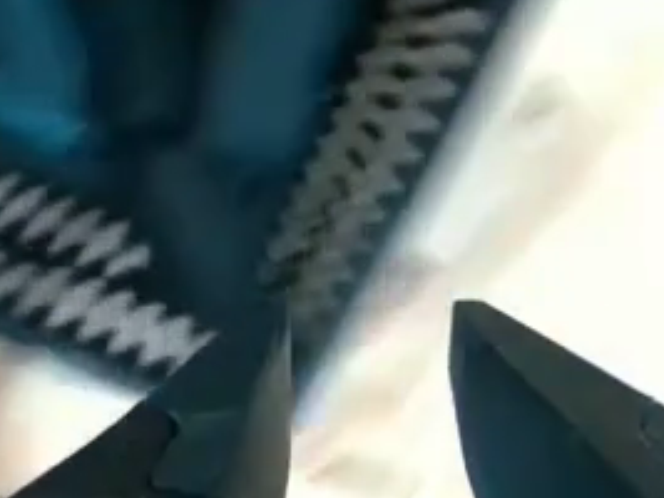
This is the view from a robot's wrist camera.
> Give the 3D distance separating the spot at pixel (60, 349) and the spot at pixel (11, 70).
~0.064 m.
> Give the 3D distance separating the spot at pixel (645, 180) and the spot at pixel (620, 491).
~0.156 m.
> Give the 3D distance separating the spot at pixel (249, 252) and the spot at pixel (627, 178).
~0.099 m.
> quick check: the spot at pixel (620, 491) or the spot at pixel (11, 70) closer to cam?
The spot at pixel (620, 491).
